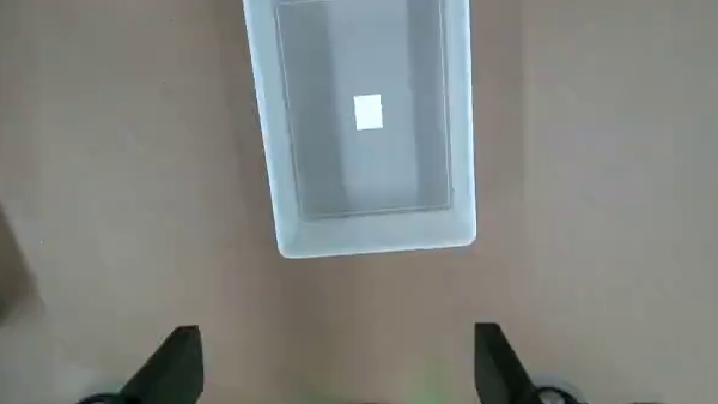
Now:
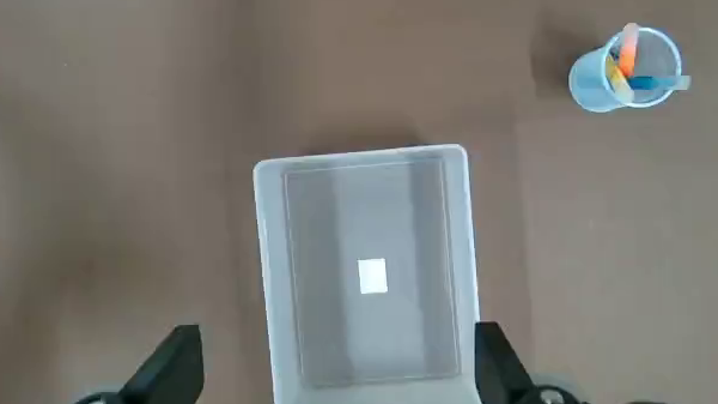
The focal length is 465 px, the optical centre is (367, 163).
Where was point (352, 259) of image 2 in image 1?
[348, 96]
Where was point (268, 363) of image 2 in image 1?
[268, 197]
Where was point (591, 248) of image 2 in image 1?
[589, 85]
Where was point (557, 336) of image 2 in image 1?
[546, 170]
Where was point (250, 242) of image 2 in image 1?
[244, 79]
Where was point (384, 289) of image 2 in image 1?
[380, 125]
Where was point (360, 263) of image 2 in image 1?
[356, 99]
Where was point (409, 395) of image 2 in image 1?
[403, 223]
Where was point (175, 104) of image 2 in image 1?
out of view
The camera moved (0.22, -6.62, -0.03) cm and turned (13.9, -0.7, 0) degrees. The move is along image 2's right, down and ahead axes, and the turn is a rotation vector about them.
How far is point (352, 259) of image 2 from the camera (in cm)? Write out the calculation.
Match in image 1: (348, 96)
Lens distortion: small
Corrected for the turn = (348, 96) rotated by (-13.9, 0.7, 0) degrees = (354, 209)
Disparity in y = 209 - 259 = -50 px
Pixels from centre = 209 - 163 = 46 px
Depth = (focal length · move down - pixels from centre · move ahead) / disparity = (465 · (-6.62) - 46 · (-0.03)) / (-50) = (-3078.3 - (-1.38)) / (-50) = -3076.92 / (-50) = 61.5 cm
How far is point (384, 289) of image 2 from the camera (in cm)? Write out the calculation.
Match in image 1: (380, 125)
Lens distortion: small
Corrected for the turn = (380, 125) rotated by (-13.9, 0.7, 0) degrees = (386, 239)
Disparity in y = 239 - 289 = -50 px
Pixels from centre = 239 - 163 = 76 px
Depth = (focal length · move down - pixels from centre · move ahead) / disparity = (465 · (-6.62) - 76 · (-0.03)) / (-50) = (-3078.3 - (-2.28)) / (-50) = -3076.02 / (-50) = 61.5 cm
